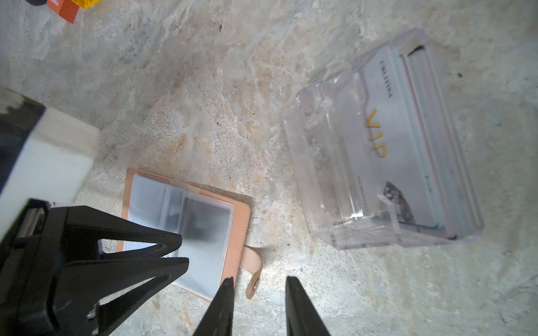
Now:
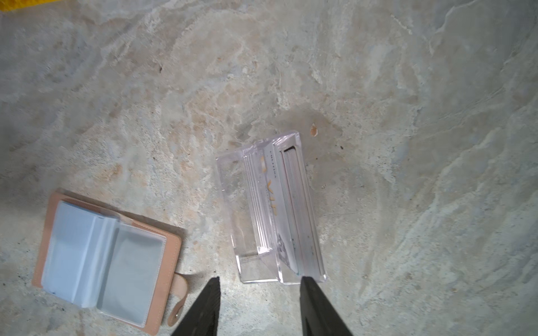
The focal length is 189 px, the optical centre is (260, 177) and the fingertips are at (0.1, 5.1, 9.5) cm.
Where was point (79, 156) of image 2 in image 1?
[148, 131]
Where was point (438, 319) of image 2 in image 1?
out of view
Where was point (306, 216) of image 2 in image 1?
[447, 141]
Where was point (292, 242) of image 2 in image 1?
[426, 181]
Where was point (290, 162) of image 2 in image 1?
[418, 68]
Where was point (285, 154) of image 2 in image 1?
[408, 59]
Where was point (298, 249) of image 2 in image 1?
[435, 191]
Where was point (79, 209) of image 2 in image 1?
[150, 180]
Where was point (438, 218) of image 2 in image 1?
out of view
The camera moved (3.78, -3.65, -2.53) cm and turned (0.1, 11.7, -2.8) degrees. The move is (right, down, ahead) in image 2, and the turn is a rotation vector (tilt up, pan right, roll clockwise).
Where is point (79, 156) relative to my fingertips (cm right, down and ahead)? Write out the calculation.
Match in image 1: (148, 131)
Lens distortion: small
Corrected for the turn = (148, 131) rotated by (-0.1, -11.7, 2.8) degrees = (91, 117)
Shift in y = 117 − 156 = -39 px
Pixels from centre = 117 − 177 = -60 px
Depth = (focal length × move down − pixels from centre × move ahead) ÷ shift = (189 × (-3.65) − (-60) × (-2.53)) ÷ (-39) = (-689.85 − 151.8) ÷ (-39) = -841.65 ÷ (-39) = 21.6 cm
Right of the camera = (x − centre x) × depth ÷ focal length = (79 − 260) × 21.6 ÷ 189 = -20.7 cm
Down from the camera = (y − centre y) × depth ÷ focal length = (156 − 177) × 21.6 ÷ 189 = -2.4 cm
From the fingertips = (right, down, depth) − fingertips = (-20.7, -2.4, 21.6) − (0.1, 5.1, 9.5) = (-20.8, -7.5, 12.1) cm
Would the fingertips close on that exact spot? no
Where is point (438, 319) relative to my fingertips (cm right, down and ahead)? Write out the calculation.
Match in image 1: out of view, so can't triangulate
Depth by eye ≈ 19.1 cm
Right of the camera ≈ 18.1 cm
Down from the camera ≈ 13.4 cm
From the fingertips = (right, down, depth) − fingertips = (18.1, 13.4, 19.1) − (0.1, 5.1, 9.5) = (18.0, 8.3, 9.6) cm
Would the fingertips close on that exact spot? no
